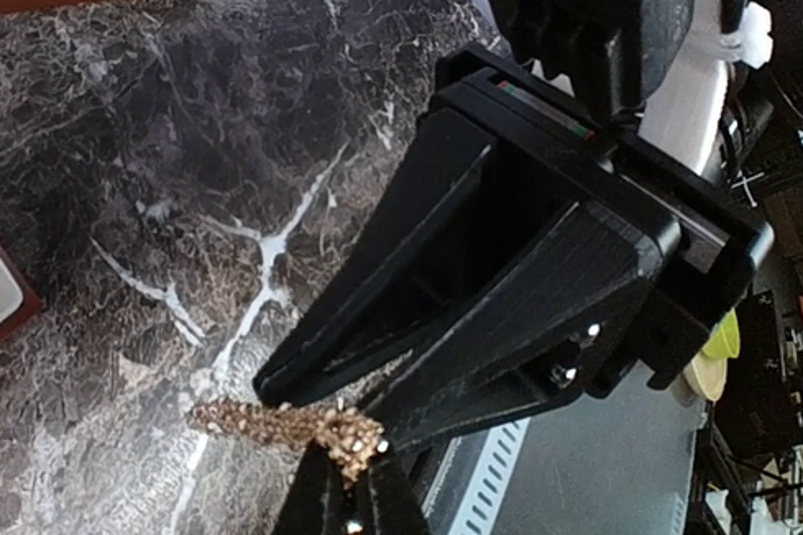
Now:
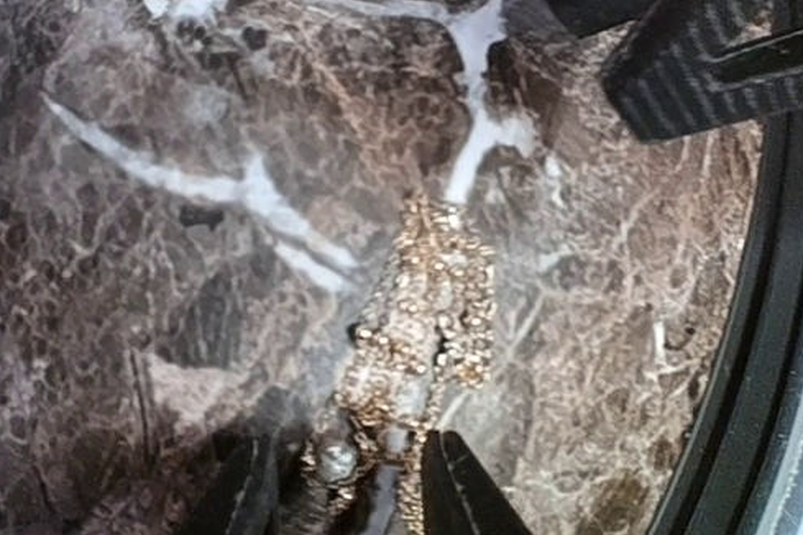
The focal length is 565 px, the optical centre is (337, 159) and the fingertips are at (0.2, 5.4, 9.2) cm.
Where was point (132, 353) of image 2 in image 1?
[112, 352]
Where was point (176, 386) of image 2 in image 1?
[128, 369]
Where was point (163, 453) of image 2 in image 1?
[118, 397]
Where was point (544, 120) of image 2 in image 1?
[295, 292]
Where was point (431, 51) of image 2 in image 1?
[249, 253]
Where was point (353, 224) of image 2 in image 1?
[205, 319]
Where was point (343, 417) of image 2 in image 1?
[190, 397]
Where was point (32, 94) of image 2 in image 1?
[84, 232]
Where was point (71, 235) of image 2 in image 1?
[95, 298]
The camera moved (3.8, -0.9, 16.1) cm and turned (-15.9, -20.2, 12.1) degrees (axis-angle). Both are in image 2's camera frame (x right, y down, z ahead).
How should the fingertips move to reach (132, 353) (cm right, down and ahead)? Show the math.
Same point in image 1: (112, 352)
Lens distortion: too large to triangulate
Depth ≈ 9.5 cm
Right of the camera ≈ -3.8 cm
Down from the camera ≈ 3.6 cm
From the fingertips = (right, down, depth) - fingertips = (-3.8, 3.6, 9.5) - (0.2, 5.4, 9.2) = (-4.0, -1.8, 0.3) cm
Would closing now pinch that exact spot? maybe
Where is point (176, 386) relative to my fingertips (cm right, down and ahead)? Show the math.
Same point in image 1: (128, 369)
Lens distortion: too large to triangulate
Depth ≈ 9.6 cm
Right of the camera ≈ -3.0 cm
Down from the camera ≈ 4.2 cm
From the fingertips = (right, down, depth) - fingertips = (-3.0, 4.2, 9.6) - (0.2, 5.4, 9.2) = (-3.2, -1.2, 0.4) cm
Would closing now pinch that exact spot? maybe
